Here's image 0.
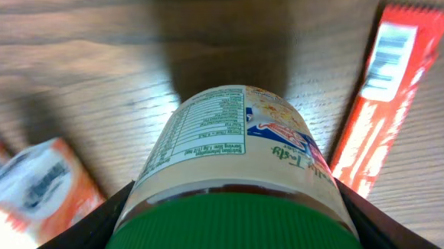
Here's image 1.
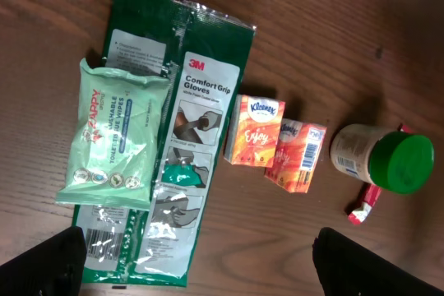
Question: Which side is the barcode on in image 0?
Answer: right

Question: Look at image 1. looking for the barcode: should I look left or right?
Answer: left

